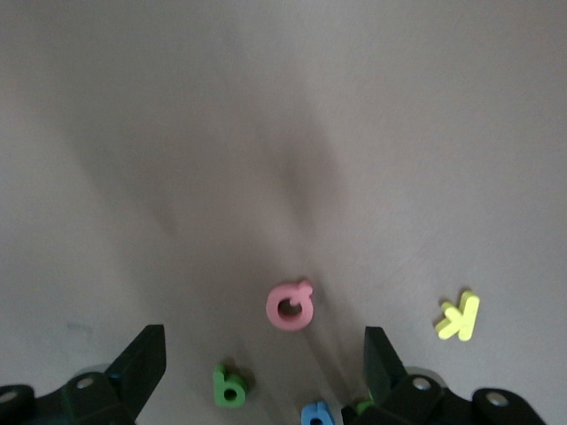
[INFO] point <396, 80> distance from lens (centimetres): 20
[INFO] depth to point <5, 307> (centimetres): 27
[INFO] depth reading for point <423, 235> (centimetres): 22
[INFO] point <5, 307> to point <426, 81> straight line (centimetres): 34
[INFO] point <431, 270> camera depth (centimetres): 23
